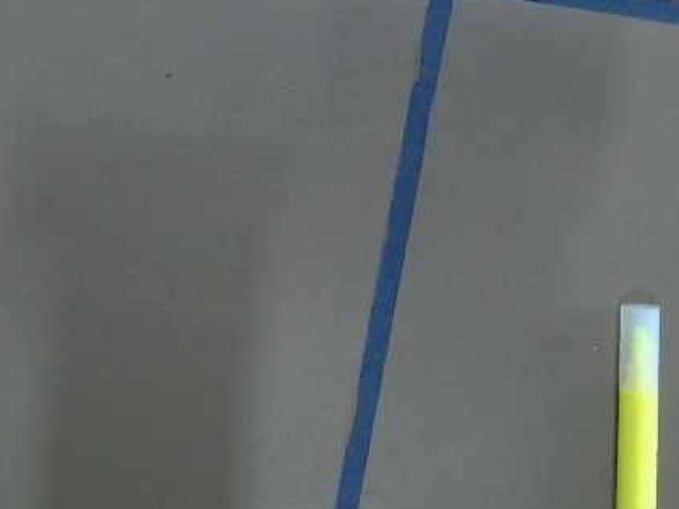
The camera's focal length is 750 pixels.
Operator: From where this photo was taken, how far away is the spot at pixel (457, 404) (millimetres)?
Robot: 333
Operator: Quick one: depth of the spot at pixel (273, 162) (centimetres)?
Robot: 32.4
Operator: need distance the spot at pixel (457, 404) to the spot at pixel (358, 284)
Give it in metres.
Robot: 0.068
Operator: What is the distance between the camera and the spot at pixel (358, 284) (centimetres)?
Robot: 32.9
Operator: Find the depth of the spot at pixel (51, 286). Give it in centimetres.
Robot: 32.8
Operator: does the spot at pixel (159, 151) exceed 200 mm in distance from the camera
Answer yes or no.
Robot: Yes.
